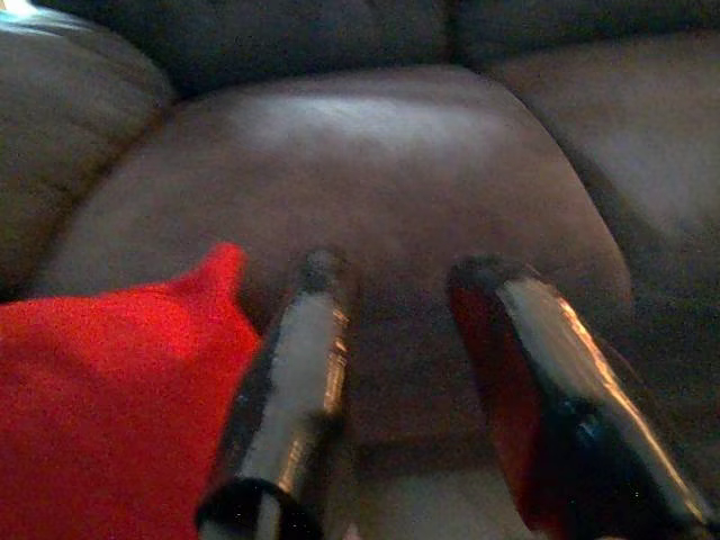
Pixel (419, 279) is at a depth of 13.8 inches.
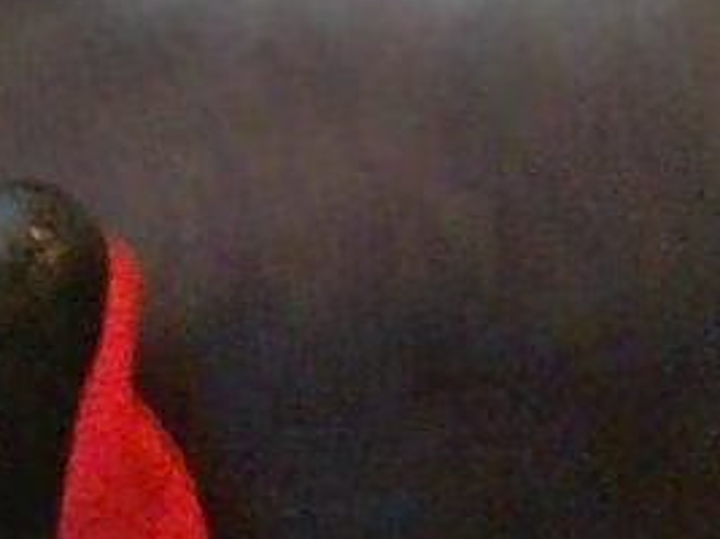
Pixel (146, 109) is at a depth of 15.6 inches.
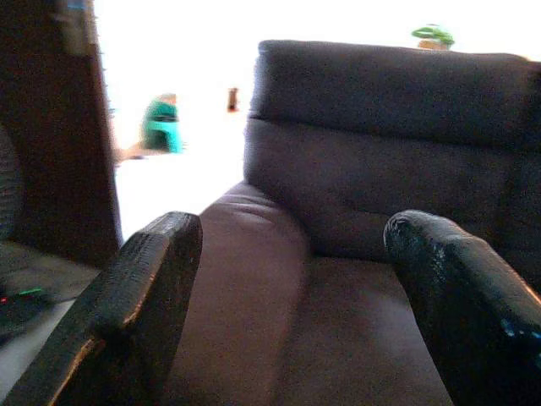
Pixel (130, 273) is at a depth of 2.5 inches.
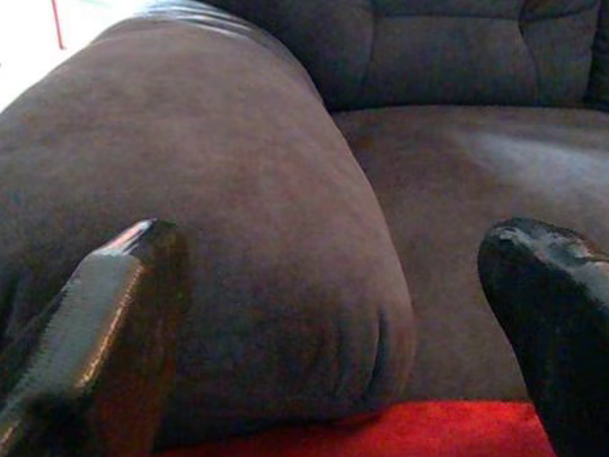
Pixel (83, 373) is at a depth of 2.3 inches.
